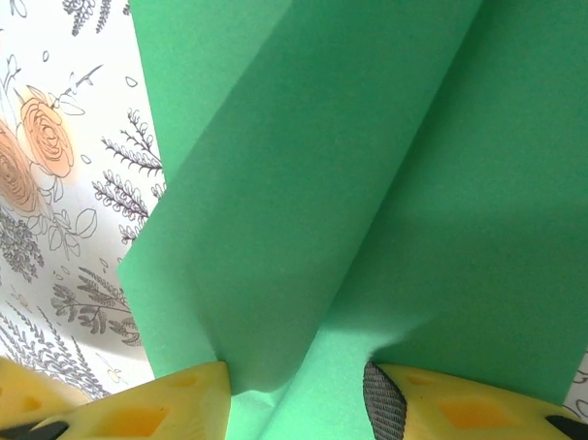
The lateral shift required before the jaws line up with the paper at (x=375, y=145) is 1.2 cm right.
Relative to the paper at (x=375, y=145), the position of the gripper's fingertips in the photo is lower.
